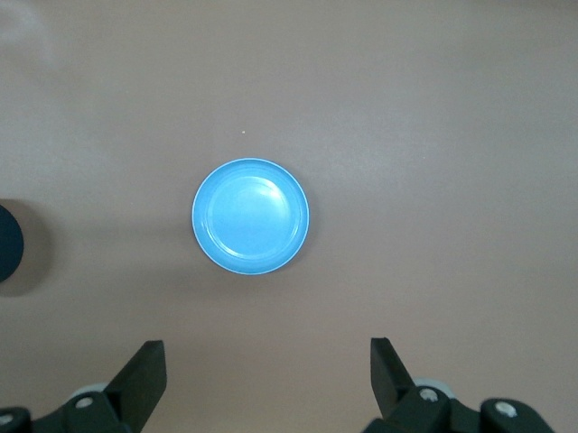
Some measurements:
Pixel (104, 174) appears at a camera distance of 60.4 cm.
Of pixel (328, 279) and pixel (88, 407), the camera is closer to pixel (88, 407).
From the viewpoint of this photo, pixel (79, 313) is 62.5 cm away.
